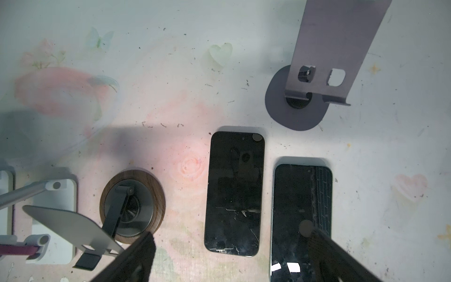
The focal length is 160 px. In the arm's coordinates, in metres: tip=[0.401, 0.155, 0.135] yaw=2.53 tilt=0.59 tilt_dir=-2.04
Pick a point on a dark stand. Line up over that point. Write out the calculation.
Dark stand: pixel (317, 48)
Where the gripper would land: (236, 198)
Offset right in the picture ≈ 0.074 m
Offset up in the picture ≈ 0.135 m
Picture right, in the arm's axes = (cos(yaw), sin(yaw)) = (cos(2.53), sin(2.53)) = (-0.819, 0.574)
Picture up, in the arm's axes = (-sin(yaw), cos(yaw)) = (-0.574, -0.819)
Move = offset right × picture right + offset up × picture up = 0.074 × (-0.819, 0.574) + 0.135 × (-0.574, -0.819) = (-0.138, -0.068) m
Goal = tip + move = (0.401, 0.155) + (-0.138, -0.068) = (0.263, 0.087) m
Distance to move = √((-0.138)² + (-0.068)²) = 0.154 m
Lined up before the move (within 0.02 m)? 0.154 ≥ 0.02, so no
